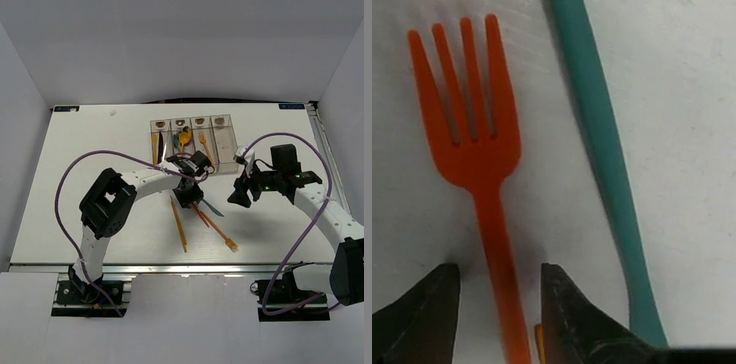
Point (660, 39) is how far from the camera? In cm, please.

12.1 centimeters

Point (714, 311) is how far from the camera? In cm, please.

18.9 centimeters

The teal knife at (599, 129) is how far from the camera? In cm, please.

12.7 centimeters

